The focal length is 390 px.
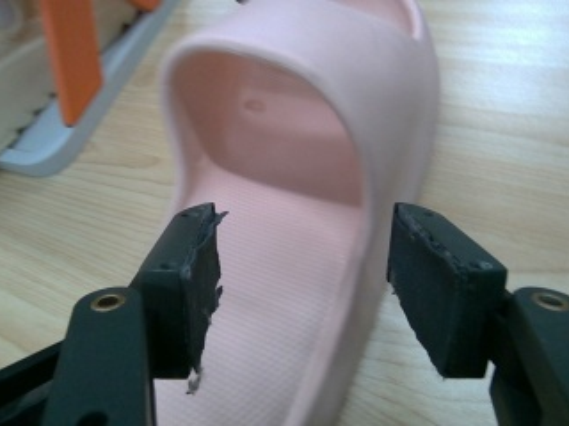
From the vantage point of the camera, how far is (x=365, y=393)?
0.465ft

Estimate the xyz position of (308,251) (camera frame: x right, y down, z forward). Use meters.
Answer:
(0.010, 0.017, 0.169)

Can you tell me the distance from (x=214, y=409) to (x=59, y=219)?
13.7 cm

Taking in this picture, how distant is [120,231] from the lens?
0.644 feet

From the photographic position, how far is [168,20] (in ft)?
0.929

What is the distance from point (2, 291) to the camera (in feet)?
0.630

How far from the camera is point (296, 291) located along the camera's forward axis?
0.529ft

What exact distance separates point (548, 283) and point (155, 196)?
181mm

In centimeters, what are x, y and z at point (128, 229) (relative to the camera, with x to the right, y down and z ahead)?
(-8.0, 0.9, 19.6)

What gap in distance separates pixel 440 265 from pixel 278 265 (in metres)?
0.098

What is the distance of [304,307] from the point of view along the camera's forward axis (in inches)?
6.19

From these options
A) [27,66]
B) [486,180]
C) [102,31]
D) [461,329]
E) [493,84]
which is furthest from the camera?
[102,31]

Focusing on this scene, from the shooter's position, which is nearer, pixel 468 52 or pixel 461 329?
pixel 461 329

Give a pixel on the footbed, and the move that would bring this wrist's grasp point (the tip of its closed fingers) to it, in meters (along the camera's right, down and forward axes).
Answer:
(253,293), offset (-0.019, 0.026, 0.052)

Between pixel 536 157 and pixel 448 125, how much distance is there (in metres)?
0.040

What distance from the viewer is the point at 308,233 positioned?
0.173 metres

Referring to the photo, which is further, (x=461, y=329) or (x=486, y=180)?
(x=486, y=180)

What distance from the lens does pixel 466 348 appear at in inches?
2.97
